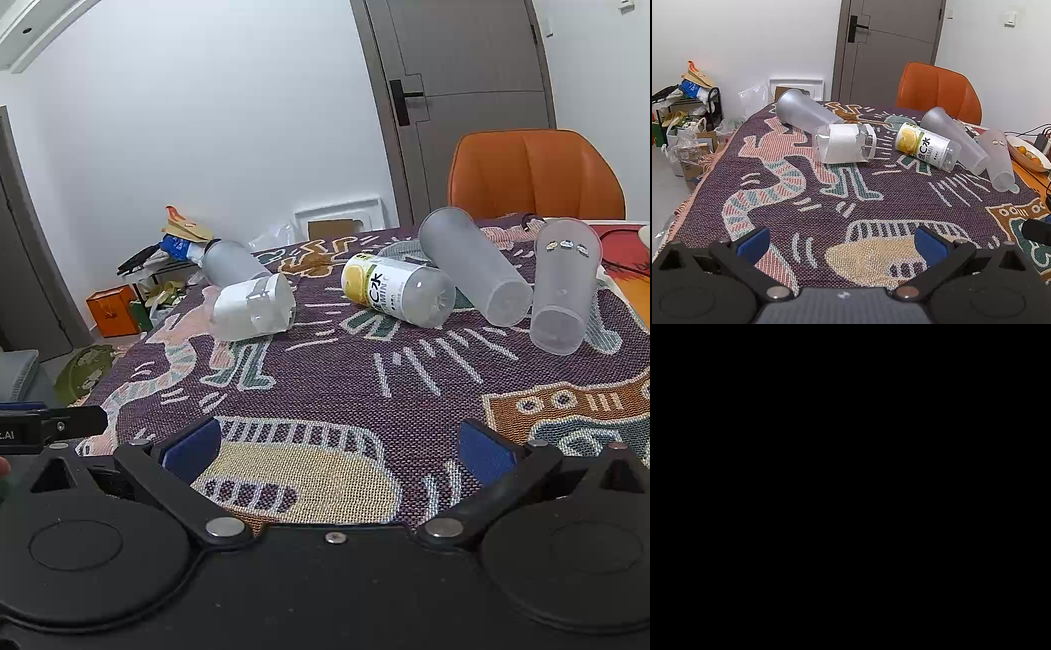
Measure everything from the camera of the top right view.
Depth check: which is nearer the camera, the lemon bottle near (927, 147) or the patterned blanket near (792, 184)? patterned blanket
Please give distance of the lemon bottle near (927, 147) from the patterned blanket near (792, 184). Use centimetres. 25.7
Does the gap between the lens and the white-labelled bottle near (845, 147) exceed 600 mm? no
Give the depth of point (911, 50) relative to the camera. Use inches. 66.4
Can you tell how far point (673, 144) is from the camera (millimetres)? 1295
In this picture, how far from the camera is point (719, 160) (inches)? 14.2
